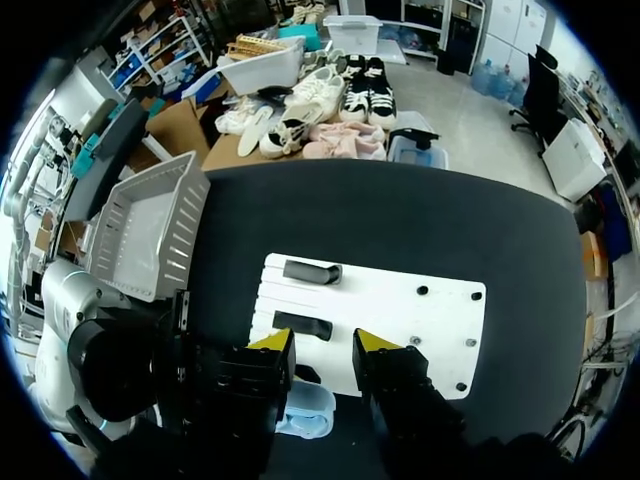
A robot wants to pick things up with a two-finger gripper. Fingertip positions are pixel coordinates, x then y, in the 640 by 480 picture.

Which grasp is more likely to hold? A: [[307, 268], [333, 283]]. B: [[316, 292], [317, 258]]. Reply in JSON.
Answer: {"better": "B", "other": "too_narrow"}

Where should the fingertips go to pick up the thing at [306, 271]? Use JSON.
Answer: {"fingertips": [[311, 292], [318, 258]]}

